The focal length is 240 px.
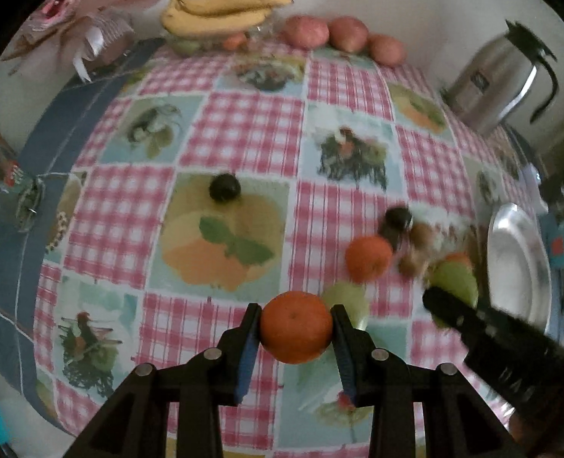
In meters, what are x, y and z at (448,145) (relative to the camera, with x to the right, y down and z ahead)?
(0.252, -0.135, 0.277)

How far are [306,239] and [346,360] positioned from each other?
0.137m

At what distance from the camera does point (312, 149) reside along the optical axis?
24.1 cm

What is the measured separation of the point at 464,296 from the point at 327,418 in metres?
0.147

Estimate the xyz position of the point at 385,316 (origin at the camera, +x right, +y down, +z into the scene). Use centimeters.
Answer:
(9.4, 7.8, 18.6)

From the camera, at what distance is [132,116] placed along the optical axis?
0.797ft

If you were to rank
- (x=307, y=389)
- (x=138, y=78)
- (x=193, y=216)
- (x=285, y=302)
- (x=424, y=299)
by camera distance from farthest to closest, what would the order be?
1. (x=138, y=78)
2. (x=193, y=216)
3. (x=307, y=389)
4. (x=424, y=299)
5. (x=285, y=302)

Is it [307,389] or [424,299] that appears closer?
[424,299]

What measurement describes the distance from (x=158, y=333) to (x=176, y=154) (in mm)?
177

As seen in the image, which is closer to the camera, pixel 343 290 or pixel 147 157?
pixel 343 290

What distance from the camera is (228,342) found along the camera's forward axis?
7.9 cm

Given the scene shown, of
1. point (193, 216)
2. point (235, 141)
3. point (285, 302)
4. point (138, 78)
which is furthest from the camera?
point (138, 78)

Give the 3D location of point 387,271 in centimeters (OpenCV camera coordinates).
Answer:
(9.9, 3.9, 20.1)

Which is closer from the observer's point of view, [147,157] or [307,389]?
[307,389]

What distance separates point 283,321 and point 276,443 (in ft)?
0.462

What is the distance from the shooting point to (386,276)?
200 mm

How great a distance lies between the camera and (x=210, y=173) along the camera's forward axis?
8.66 inches

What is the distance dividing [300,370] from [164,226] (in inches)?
6.80

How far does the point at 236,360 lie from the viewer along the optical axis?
0.228 feet

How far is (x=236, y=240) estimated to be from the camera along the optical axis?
0.199m

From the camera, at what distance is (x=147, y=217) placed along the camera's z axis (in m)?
0.199

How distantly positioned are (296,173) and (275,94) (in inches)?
5.00

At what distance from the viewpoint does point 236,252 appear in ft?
0.642
